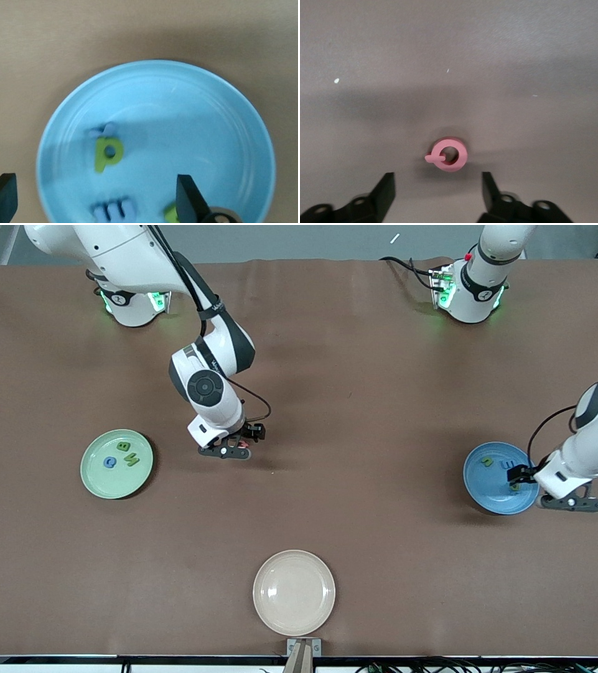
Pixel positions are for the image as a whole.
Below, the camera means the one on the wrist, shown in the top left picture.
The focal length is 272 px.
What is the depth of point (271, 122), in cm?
24.2
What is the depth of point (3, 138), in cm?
25.9
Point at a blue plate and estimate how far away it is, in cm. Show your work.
Pixel: (202, 125)
Edge pixels: (37, 155), (274, 155)
Apparent size = 274 - 37 = 237 px
Real size ~ 19.6 cm
Depth = focal length * real size / apparent size = 272 * 19.6 / 237 = 22.5 cm
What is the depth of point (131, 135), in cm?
24.7
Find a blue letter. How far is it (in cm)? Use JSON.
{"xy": [113, 210], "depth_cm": 25.4}
